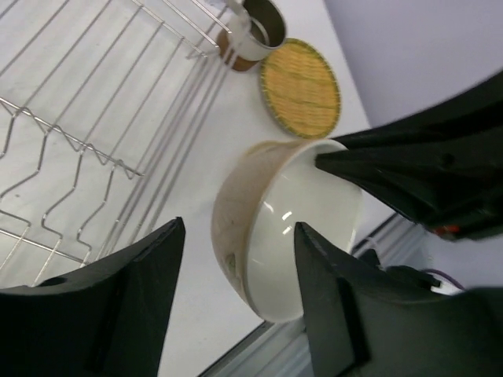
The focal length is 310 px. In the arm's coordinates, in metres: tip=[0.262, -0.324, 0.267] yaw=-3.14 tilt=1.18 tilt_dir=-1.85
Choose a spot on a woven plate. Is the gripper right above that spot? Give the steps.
Woven plate: at (299, 84)
Going straight down, the gripper lands at: (236, 227)
Offset right in the picture ≈ 0.258 m
Offset up in the picture ≈ 0.283 m
Picture right, in the arm's axes = (cos(yaw), sin(yaw)) = (cos(-3.14), sin(-3.14)) = (-1.000, -0.002)
Picture up, in the arm's axes = (-sin(yaw), cos(yaw)) = (0.002, -1.000)
Move = offset right * picture right + offset up * picture up = 0.258 * (-1.000, -0.002) + 0.283 * (0.002, -1.000) = (-0.257, -0.284) m
Goal = tip + move = (0.262, -0.324) + (-0.257, -0.284) = (0.005, -0.608) m
Length of the move = sqrt((-0.257)^2 + (-0.284)^2) = 0.383 m
Lined up (within 0.02 m)? 0.383 >= 0.02, so no
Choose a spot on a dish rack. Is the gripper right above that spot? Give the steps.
Dish rack: at (111, 82)
Going straight down, the gripper lands at: (236, 227)
Offset right in the picture ≈ -0.037 m
Offset up in the picture ≈ 0.188 m
Picture right, in the arm's axes = (cos(yaw), sin(yaw)) = (cos(-3.14), sin(-3.14)) = (-1.000, -0.002)
Picture up, in the arm's axes = (-sin(yaw), cos(yaw)) = (0.002, -1.000)
Move = offset right * picture right + offset up * picture up = -0.037 * (-1.000, -0.002) + 0.188 * (0.002, -1.000) = (0.037, -0.188) m
Goal = tip + move = (0.262, -0.324) + (0.037, -0.188) = (0.299, -0.512) m
Length of the move = sqrt(0.037^2 + (-0.188)^2) = 0.192 m
Lined up (within 0.02 m)? 0.192 >= 0.02, so no
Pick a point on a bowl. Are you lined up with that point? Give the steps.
Bowl: at (315, 199)
Going straight down, the gripper lands at: (236, 227)
Offset right in the picture ≈ 0.089 m
Offset up in the picture ≈ 0.029 m
Picture right, in the arm's axes = (cos(yaw), sin(yaw)) = (cos(-3.14), sin(-3.14)) = (-1.000, -0.002)
Picture up, in the arm's axes = (-sin(yaw), cos(yaw)) = (0.002, -1.000)
Move = offset right * picture right + offset up * picture up = 0.089 * (-1.000, -0.002) + 0.029 * (0.002, -1.000) = (-0.089, -0.029) m
Goal = tip + move = (0.262, -0.324) + (-0.089, -0.029) = (0.173, -0.353) m
Length of the move = sqrt((-0.089)^2 + (-0.029)^2) = 0.094 m
Lined up (within 0.02 m)? 0.094 >= 0.02, so no
